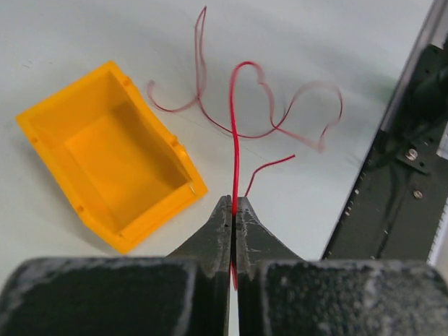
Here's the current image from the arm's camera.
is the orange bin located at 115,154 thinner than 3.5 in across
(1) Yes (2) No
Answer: 2
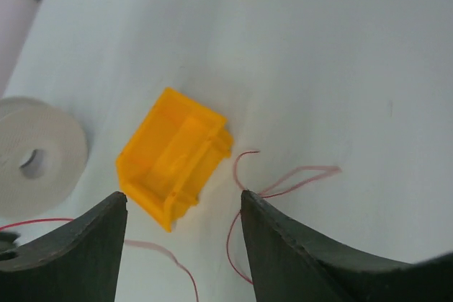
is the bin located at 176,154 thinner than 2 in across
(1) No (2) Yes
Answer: 1
